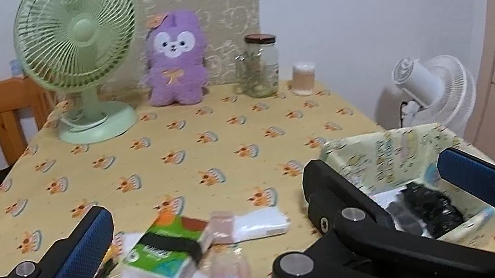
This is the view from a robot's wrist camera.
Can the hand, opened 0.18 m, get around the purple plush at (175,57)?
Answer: yes
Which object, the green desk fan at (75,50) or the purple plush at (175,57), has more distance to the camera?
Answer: the purple plush
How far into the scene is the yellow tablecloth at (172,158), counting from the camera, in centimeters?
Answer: 45.0 cm
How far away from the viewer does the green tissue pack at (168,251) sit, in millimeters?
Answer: 223 mm
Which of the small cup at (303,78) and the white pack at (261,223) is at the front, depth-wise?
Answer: the white pack
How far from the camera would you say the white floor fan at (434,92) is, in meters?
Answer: 0.673 m
